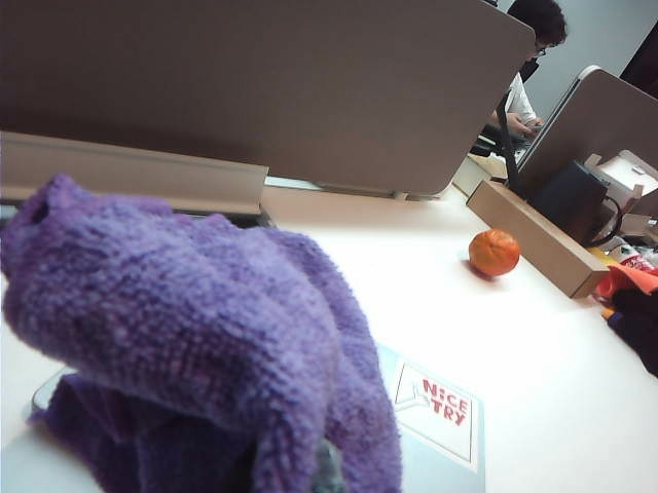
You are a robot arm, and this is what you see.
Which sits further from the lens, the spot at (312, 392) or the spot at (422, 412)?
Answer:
The spot at (422, 412)
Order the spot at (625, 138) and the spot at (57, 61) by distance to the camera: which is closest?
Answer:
The spot at (57, 61)
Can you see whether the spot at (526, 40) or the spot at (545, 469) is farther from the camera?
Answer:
The spot at (526, 40)
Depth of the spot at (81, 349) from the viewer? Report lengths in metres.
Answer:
0.088 m
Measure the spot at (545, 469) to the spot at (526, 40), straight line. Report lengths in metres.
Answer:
0.651 m
